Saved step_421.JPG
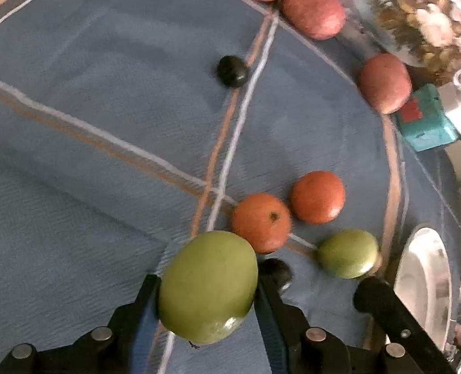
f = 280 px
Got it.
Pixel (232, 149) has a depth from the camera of 19 cm.
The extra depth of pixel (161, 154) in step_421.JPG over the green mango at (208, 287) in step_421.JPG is 7 cm.
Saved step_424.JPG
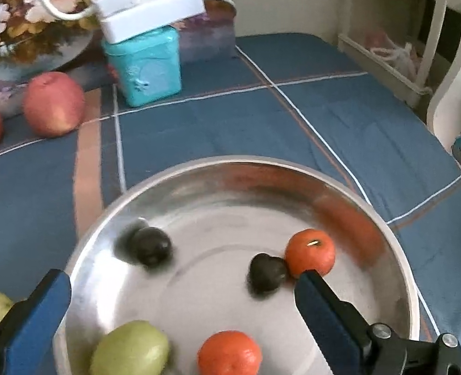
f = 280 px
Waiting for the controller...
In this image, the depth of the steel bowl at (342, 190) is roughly 20 cm.
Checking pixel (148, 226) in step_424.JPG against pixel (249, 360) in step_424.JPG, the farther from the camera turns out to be pixel (148, 226) in step_424.JPG.
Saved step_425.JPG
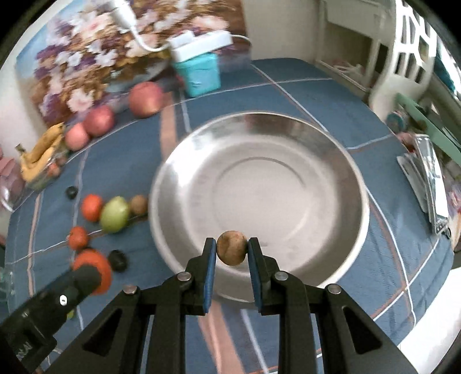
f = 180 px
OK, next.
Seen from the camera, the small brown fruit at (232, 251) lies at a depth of 12 cm.
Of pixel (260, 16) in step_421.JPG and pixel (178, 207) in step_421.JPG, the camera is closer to pixel (178, 207) in step_421.JPG.
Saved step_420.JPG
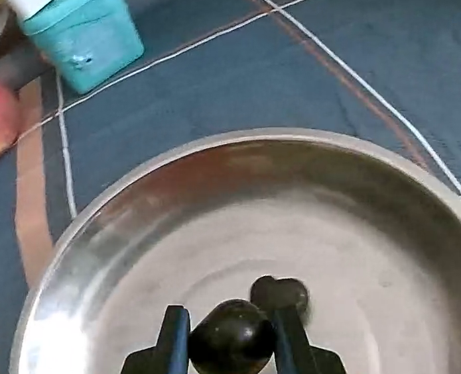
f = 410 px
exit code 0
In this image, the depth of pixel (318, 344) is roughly 17 cm.
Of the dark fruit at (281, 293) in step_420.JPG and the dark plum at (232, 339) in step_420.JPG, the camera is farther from the dark fruit.
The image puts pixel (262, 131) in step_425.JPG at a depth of 23 cm.
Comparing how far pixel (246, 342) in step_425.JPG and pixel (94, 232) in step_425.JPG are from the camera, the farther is pixel (94, 232) in step_425.JPG.
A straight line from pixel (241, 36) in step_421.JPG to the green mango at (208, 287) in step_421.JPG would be 22 cm long.
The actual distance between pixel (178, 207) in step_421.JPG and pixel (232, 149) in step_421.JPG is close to 6 cm.
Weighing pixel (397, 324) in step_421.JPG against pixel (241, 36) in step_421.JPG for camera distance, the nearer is pixel (397, 324) in step_421.JPG.
